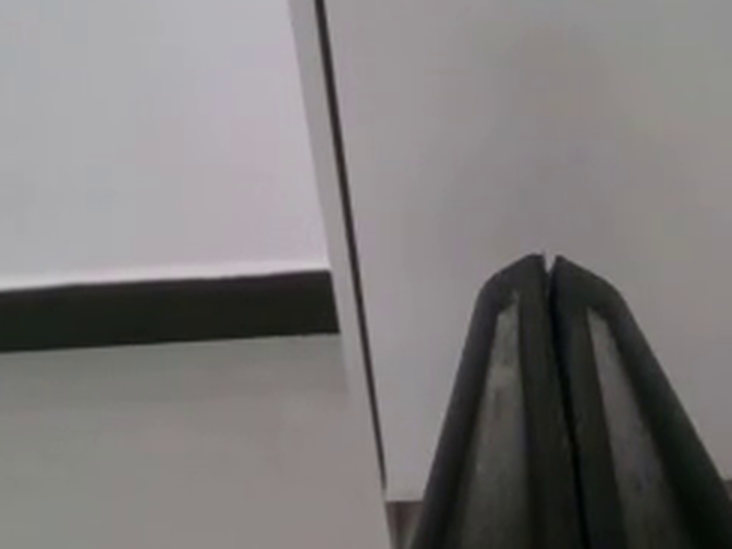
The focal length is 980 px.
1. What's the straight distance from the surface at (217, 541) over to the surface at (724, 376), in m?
0.348 m.
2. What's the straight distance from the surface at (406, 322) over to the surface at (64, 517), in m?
0.354 m.
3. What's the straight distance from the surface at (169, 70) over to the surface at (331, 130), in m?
0.279 m.
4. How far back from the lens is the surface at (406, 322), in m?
0.408 m.
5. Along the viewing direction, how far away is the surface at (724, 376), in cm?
44.0 cm.
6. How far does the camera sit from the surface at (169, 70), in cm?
58.9 cm.
